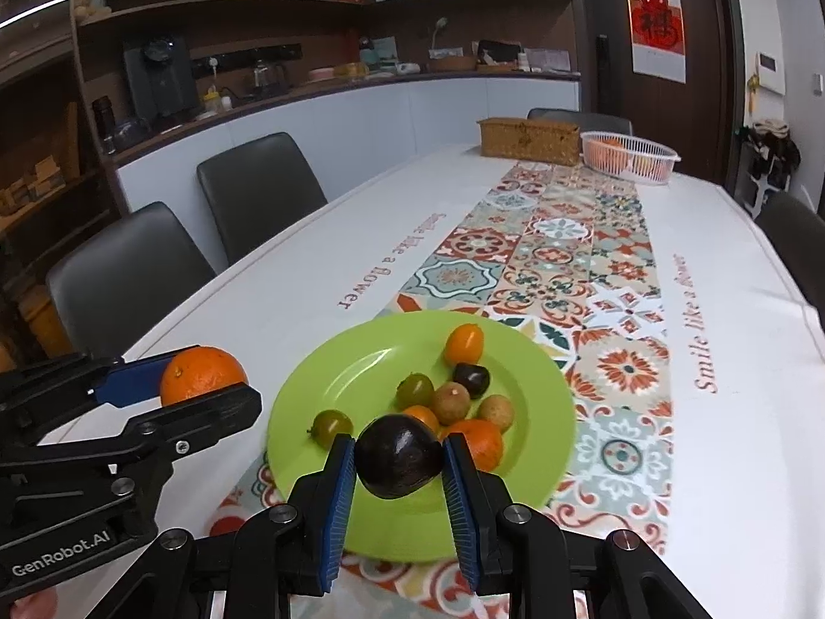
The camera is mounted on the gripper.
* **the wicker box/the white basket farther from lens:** The wicker box
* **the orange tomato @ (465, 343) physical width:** 2.9 cm
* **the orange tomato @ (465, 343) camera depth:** 28.1 cm
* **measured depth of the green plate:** 30.8 cm
